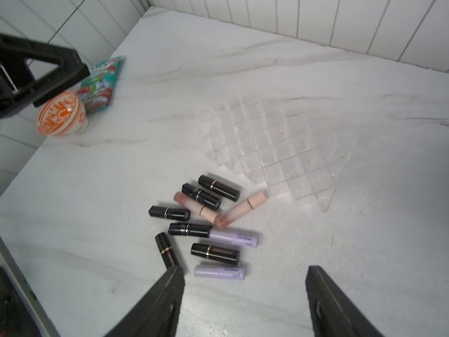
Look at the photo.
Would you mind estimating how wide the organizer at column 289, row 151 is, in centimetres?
14.5 centimetres, roughly.

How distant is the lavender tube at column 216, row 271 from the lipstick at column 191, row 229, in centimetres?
It's about 7.5 centimetres.

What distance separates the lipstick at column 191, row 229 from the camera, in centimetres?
Around 32.2 centimetres.

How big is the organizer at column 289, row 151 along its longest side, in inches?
About 11.7 inches, I think.

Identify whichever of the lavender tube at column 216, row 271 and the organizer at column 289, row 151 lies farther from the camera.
The organizer sits farther back.

